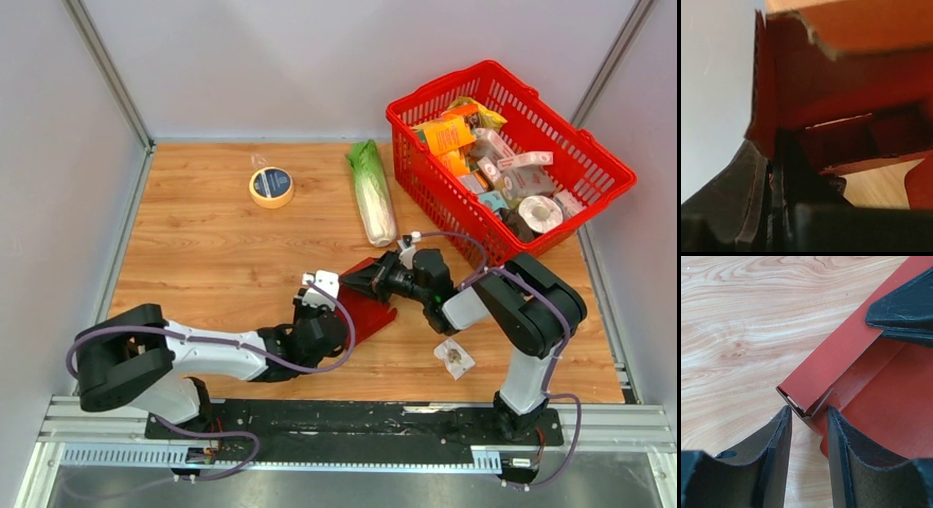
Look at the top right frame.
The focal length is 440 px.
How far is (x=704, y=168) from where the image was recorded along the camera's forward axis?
2.617ft

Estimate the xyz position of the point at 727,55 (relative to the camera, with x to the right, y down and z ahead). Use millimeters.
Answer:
(-135, -119, 717)

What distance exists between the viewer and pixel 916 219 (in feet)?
0.117

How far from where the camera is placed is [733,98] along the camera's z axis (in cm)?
75.2

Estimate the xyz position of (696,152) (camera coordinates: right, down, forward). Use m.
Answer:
(-0.200, 0.046, 0.780)

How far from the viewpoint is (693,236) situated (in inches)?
1.42

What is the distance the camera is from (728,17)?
0.690m

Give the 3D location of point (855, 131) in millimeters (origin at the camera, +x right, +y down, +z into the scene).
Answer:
(17, 2, 161)

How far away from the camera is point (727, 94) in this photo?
747 mm

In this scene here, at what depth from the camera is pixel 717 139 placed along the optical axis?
30.69 inches

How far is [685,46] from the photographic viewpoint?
69.3cm

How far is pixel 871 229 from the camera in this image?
35mm
